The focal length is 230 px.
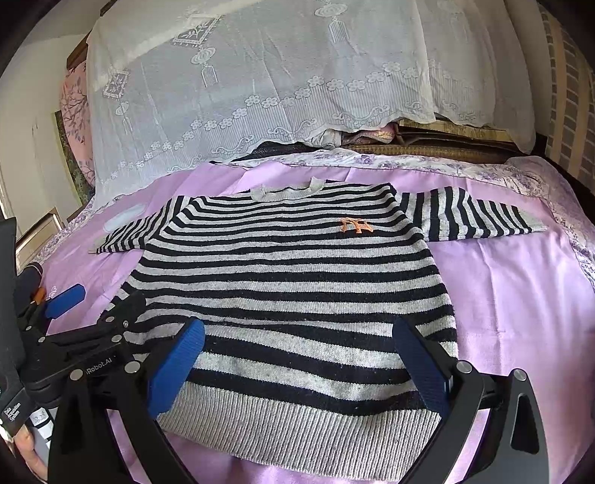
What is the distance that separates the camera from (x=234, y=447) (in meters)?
0.106

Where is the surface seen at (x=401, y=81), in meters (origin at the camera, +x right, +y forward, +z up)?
(0.290, 0.487, 0.455)

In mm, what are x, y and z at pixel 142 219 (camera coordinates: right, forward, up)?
(-366, 460, 57)

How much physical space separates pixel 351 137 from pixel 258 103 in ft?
1.066

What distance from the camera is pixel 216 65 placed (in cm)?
58.9

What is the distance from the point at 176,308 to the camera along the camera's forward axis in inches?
8.51

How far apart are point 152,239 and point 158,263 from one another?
0.062 m

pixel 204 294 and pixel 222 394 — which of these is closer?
pixel 222 394

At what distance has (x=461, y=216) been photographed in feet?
0.979

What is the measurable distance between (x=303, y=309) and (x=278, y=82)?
0.701 meters

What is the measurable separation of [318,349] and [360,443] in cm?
8.2

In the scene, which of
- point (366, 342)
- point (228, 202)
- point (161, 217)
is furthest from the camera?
point (228, 202)

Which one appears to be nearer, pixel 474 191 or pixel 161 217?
pixel 474 191

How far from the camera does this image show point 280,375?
0.150 meters

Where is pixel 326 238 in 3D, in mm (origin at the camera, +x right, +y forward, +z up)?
(39, 309, 5)

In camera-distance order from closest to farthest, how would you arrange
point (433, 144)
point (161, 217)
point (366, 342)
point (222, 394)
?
point (222, 394)
point (366, 342)
point (161, 217)
point (433, 144)

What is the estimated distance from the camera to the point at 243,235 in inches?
13.61

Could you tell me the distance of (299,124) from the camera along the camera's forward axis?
680 millimetres

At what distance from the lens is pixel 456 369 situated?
0.199 ft

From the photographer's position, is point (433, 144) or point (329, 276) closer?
point (329, 276)

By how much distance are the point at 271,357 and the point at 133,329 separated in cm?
18.8

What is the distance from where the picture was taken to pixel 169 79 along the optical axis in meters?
0.611

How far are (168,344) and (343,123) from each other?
702mm
